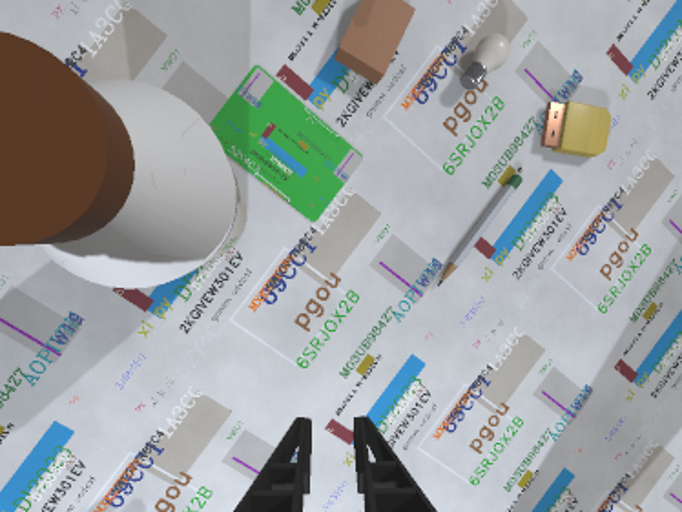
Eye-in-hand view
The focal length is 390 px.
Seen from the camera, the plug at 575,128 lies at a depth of 276 mm.
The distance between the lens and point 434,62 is 264 mm.
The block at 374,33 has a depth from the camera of 239 mm.
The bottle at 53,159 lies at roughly 57 mm from the camera.
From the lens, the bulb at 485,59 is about 253 mm away.
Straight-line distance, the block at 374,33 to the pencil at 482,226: 138 mm.
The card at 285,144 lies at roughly 246 mm from the camera.
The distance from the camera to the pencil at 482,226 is 270 mm.
